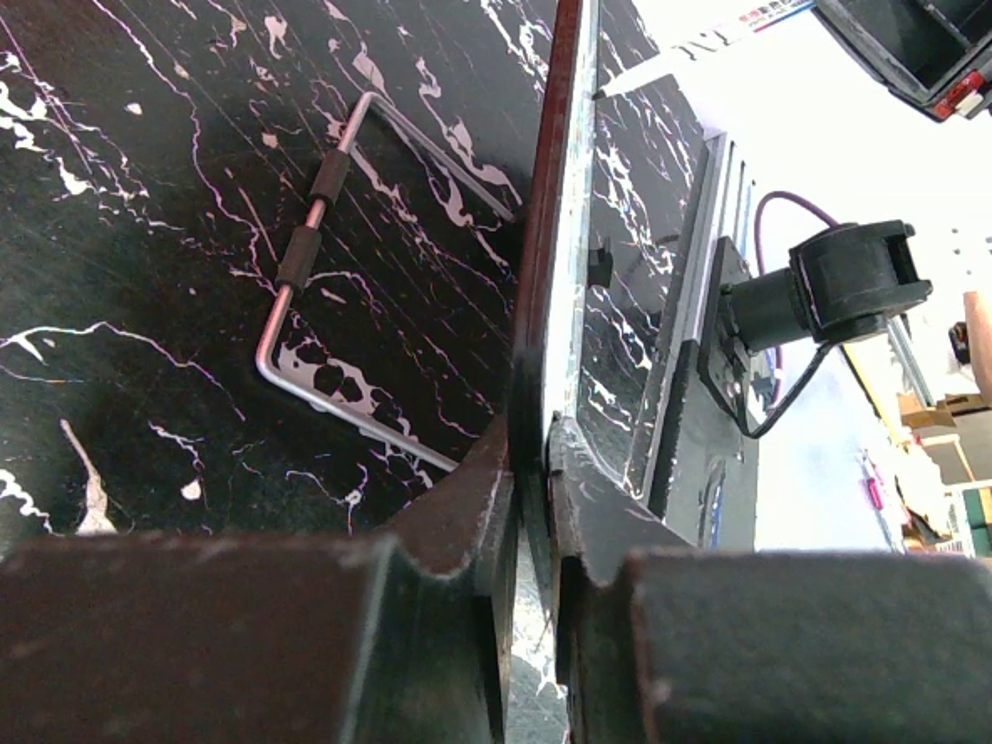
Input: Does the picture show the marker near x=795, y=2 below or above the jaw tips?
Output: above
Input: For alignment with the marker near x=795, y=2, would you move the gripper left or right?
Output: right
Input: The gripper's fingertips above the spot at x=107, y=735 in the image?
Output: yes
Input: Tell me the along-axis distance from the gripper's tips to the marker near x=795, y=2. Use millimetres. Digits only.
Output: 197
